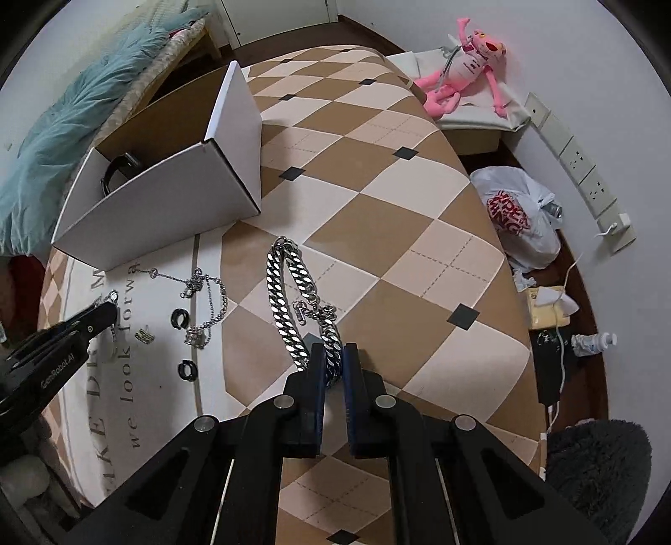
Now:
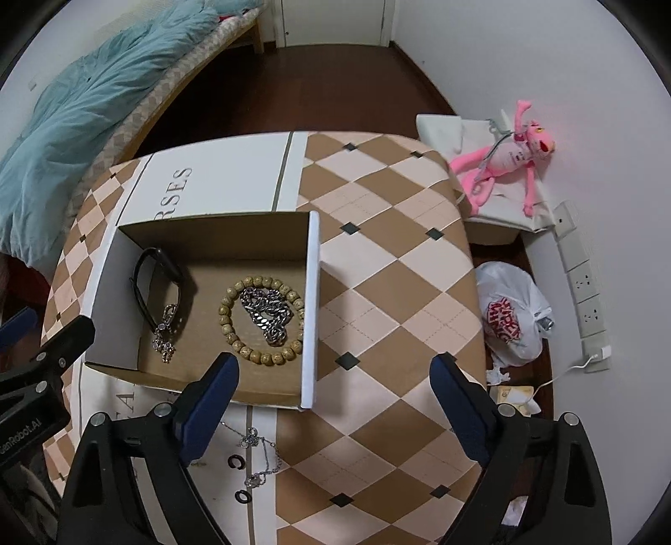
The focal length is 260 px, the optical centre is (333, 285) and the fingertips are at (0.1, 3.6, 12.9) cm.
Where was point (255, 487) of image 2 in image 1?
[199, 348]
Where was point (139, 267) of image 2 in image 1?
[111, 176]
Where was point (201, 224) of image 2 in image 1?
[150, 117]
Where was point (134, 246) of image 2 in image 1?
[107, 161]
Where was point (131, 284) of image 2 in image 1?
[101, 184]
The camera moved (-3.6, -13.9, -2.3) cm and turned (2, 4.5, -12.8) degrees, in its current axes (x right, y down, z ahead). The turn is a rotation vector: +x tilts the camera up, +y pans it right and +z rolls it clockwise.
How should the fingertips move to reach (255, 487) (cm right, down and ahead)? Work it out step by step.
Same point in image 1: (199, 348)
Lens distortion: too large to triangulate
Depth ~ 15.5 cm
Right of the camera ~ -6.3 cm
Down from the camera ~ 16.4 cm
From the fingertips = (right, down, depth) - fingertips = (-6.3, 16.4, 15.5) - (0.1, 3.6, 12.9) = (-6.4, 12.8, 2.6) cm
Between the fingers? no
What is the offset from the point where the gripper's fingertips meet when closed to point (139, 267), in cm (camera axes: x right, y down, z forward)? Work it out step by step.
Same point in image 1: (111, 176)
Lens distortion: too large to triangulate
Depth ~ 17.9 cm
Right of the camera ~ -16.8 cm
Down from the camera ~ -1.6 cm
From the fingertips = (right, down, depth) - fingertips = (-16.8, -1.6, 17.9) - (0.1, 3.6, 12.9) = (-16.9, -5.2, 5.0) cm
Between the fingers? no
